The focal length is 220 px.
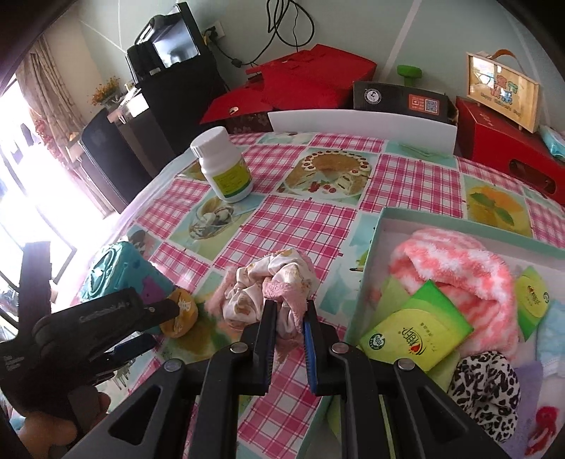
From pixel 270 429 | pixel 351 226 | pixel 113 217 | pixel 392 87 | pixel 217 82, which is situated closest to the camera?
pixel 270 429

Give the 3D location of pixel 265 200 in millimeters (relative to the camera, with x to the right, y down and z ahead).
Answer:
(-28, -65, 283)

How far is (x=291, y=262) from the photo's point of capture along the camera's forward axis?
13.0 cm

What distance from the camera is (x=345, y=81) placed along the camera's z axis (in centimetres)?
32.5

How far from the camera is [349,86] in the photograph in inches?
12.41

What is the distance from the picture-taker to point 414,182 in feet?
0.755

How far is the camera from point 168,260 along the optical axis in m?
0.263

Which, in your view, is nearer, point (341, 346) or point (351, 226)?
point (341, 346)

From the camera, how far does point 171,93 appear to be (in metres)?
0.502

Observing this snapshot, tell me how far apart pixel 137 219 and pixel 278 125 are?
0.370 metres

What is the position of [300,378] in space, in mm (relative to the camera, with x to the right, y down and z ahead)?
(10, 97, 142)

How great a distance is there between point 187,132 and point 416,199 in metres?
0.732

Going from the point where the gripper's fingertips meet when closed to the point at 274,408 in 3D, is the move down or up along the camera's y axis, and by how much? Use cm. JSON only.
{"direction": "down", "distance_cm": 8.4}

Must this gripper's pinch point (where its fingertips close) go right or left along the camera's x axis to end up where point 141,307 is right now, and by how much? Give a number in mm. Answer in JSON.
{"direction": "left", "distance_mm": 95}

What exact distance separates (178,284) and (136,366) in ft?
0.382

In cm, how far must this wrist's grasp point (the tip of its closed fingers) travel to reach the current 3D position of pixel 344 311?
6.0

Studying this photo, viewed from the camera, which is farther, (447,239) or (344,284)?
(344,284)

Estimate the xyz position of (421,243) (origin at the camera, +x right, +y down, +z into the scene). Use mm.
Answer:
(100, -4, 138)

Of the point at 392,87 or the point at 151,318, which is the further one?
the point at 392,87

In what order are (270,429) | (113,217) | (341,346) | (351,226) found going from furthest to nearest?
(113,217), (351,226), (270,429), (341,346)

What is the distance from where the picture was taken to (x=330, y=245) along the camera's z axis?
0.210 m

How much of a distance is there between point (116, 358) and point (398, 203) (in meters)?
0.334

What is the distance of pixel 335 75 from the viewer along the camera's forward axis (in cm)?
33.8

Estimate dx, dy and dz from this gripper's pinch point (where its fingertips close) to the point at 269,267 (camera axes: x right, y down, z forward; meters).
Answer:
(-0.012, -0.025, 0.005)

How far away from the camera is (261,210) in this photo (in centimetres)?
27.2

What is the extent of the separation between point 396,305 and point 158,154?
1010mm

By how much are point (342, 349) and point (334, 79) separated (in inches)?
18.09
